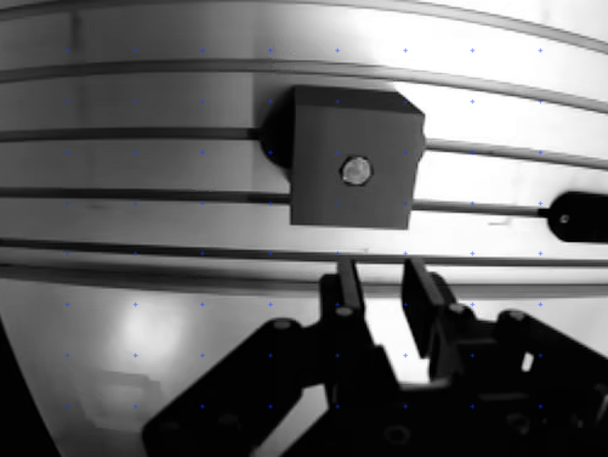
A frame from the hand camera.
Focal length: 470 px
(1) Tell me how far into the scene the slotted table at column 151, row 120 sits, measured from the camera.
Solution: ~32.0 cm
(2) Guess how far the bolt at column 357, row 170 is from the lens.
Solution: ~27.0 cm
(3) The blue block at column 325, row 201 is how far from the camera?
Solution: ~27.7 cm
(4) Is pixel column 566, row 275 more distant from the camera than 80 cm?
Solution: no
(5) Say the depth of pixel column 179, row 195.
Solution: ~35.3 cm
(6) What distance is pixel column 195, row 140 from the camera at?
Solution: ~32.9 cm
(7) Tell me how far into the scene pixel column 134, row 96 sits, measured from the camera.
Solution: ~31.1 cm
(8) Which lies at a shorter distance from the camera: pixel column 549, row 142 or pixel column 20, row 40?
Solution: pixel column 20, row 40
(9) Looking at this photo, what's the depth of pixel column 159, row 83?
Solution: ~30.8 cm
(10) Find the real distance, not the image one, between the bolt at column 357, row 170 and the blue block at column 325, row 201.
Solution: ~2.6 cm
